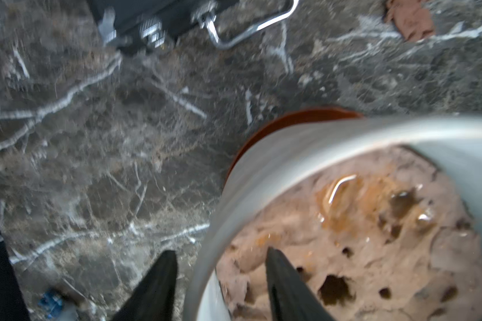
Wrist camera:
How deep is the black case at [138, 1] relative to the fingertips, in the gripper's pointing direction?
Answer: ~0.156 m
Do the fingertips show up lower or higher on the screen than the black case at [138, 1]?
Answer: lower
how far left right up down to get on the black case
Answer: 0.076 m to the left, 0.122 m up
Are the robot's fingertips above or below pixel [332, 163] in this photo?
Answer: below
